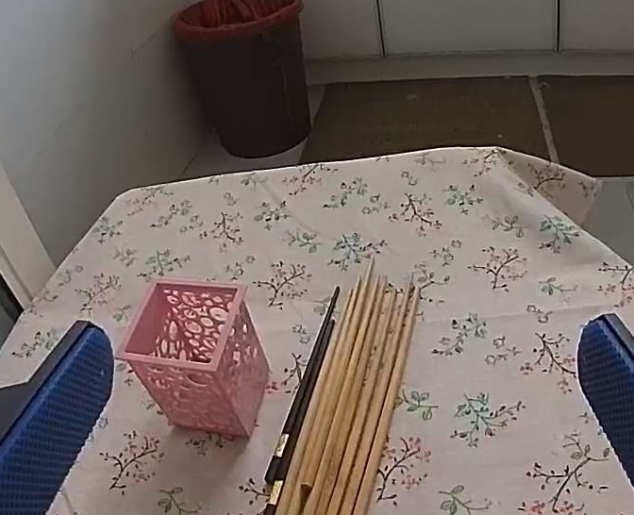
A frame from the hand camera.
The depth of point (25, 275) is 599 millimetres.
Point (457, 465) has a depth from the camera of 385 millimetres.
Point (607, 57) lies at roughly 1155 millimetres from the camera.
Point (625, 172) is more remote from the camera than point (182, 224) by 327 millimetres.
